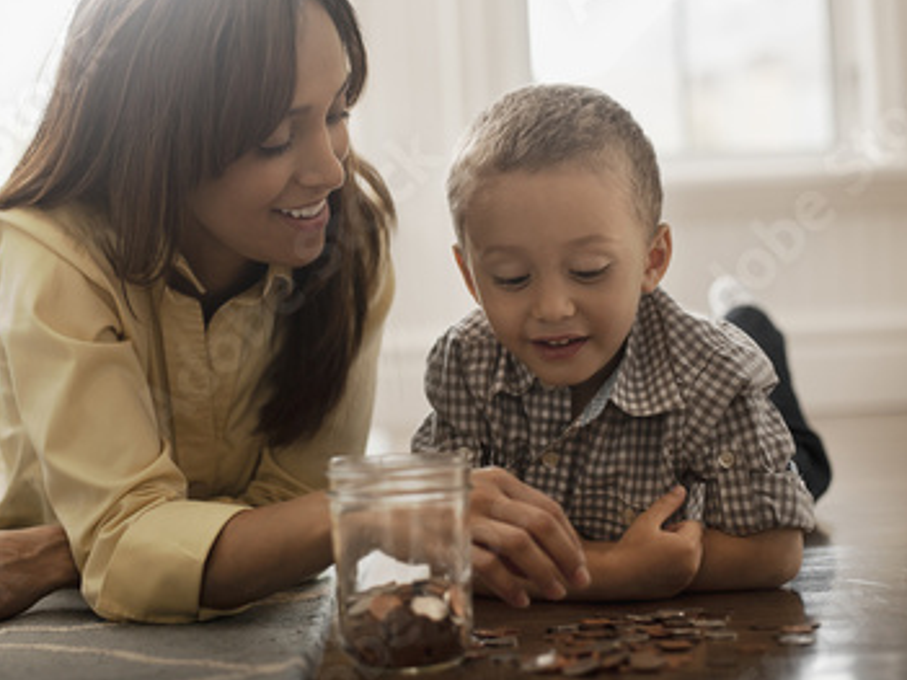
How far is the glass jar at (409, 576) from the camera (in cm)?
87.0
